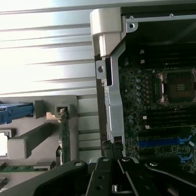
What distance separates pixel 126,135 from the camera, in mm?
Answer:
Close to 349 mm.
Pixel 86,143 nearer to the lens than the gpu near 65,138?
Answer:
No
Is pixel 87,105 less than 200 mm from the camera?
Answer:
No
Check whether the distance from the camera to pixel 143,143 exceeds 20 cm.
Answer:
Yes
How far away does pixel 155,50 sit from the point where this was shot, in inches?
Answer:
13 in or so.
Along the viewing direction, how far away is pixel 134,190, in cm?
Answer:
Its depth is about 7 cm.
